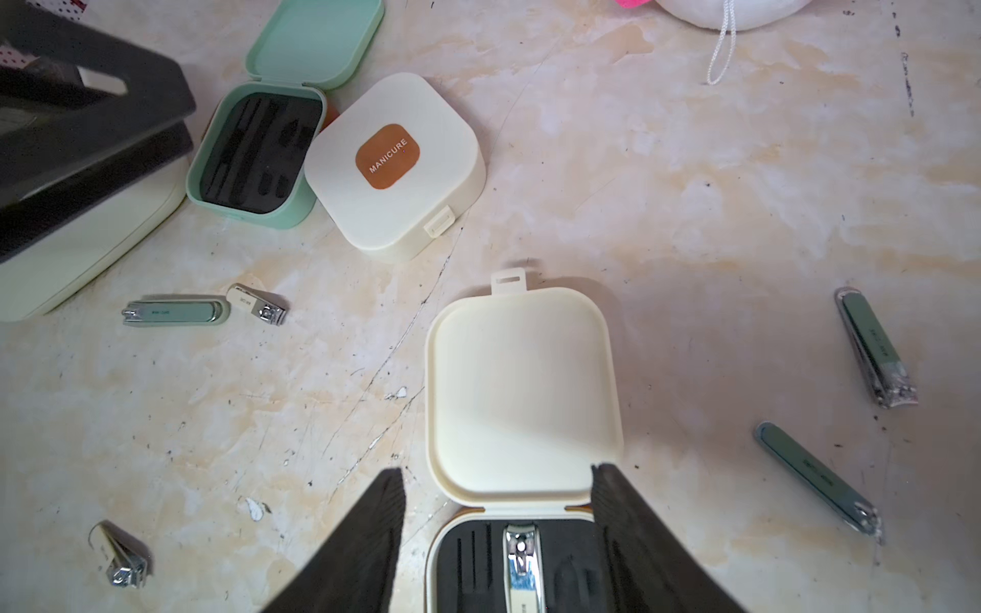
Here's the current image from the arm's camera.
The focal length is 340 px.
**Question:** Should a planner that only sees the right half of the picture be able to grasp the mint case at (313, 40)?
**Answer:** No.

**Question:** To move the mint case at (313, 40) to the centre of the picture, should it be slid right or left?
**Answer:** Right.

**Question:** If a hand at the photo's centre reaches for the loose clipper, does it go left or right?
**Answer:** Right.

